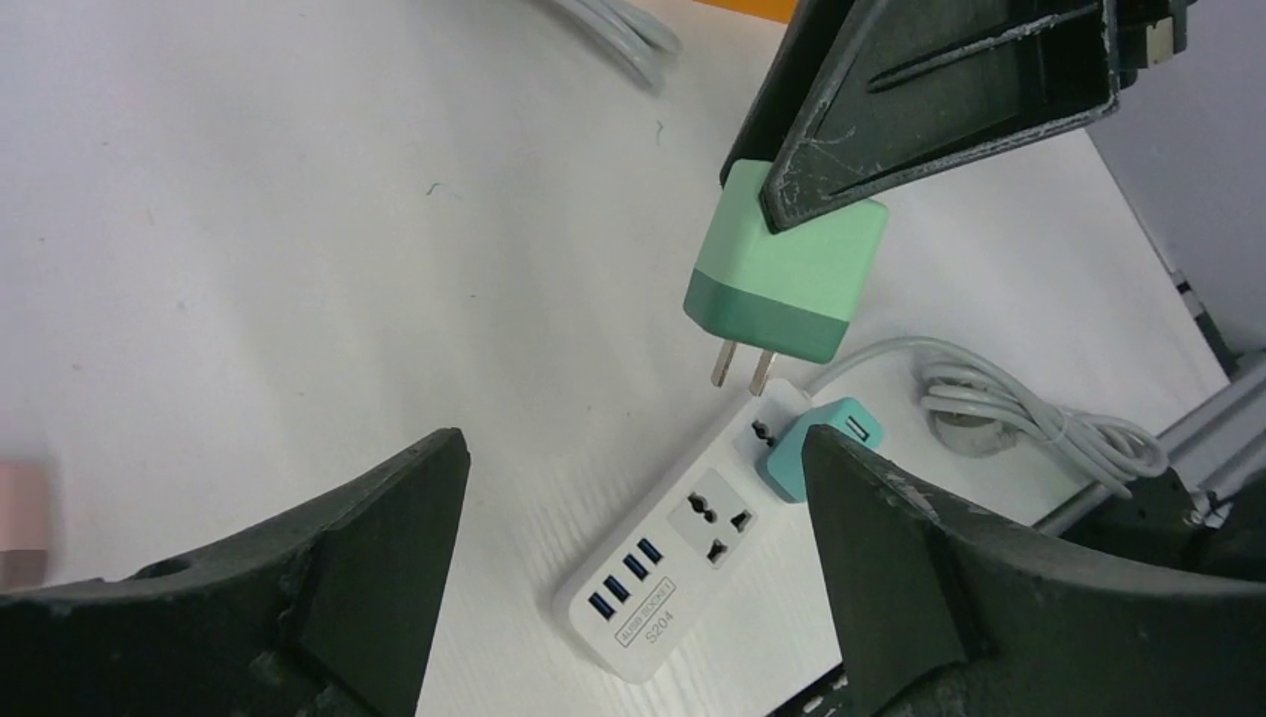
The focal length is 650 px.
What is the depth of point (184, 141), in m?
0.294
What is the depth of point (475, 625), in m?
0.281
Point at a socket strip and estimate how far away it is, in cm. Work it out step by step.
Pixel: (630, 604)
Opposite edges: (656, 486), (739, 563)
Span in the image = sqrt((739 - 656)**2 + (563 - 486)**2) = 113 px
Actual span ~ 5.2 cm
Distance = focal length * actual span / span in the image = 650 * 5.2 / 113 = 29.9 cm
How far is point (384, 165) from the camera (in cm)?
32.2
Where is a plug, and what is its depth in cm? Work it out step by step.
Pixel: (775, 283)
Opposite edges: (698, 258), (851, 313)
Span in the image = sqrt((851 - 698)**2 + (313 - 258)**2) = 163 px
Actual span ~ 4.3 cm
Distance = focal length * actual span / span in the image = 650 * 4.3 / 163 = 17.1 cm
